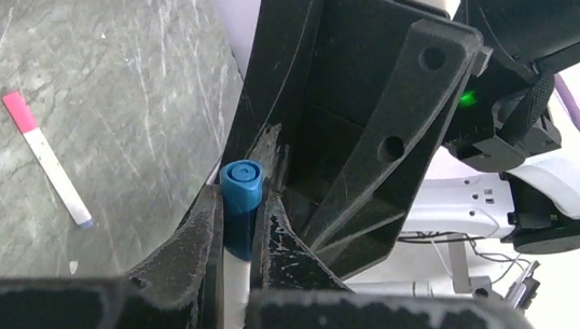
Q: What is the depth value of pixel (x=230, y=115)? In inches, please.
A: Roughly 26.3 inches
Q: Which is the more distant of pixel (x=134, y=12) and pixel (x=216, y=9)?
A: Pixel (x=216, y=9)
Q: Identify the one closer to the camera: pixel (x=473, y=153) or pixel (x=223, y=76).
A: Pixel (x=473, y=153)
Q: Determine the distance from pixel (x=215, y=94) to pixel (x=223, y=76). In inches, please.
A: Roughly 1.8 inches
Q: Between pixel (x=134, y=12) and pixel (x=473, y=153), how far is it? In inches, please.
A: Roughly 14.8 inches
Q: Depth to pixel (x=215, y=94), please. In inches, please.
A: Roughly 25.0 inches
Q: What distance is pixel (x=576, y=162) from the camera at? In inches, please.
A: Roughly 14.2 inches
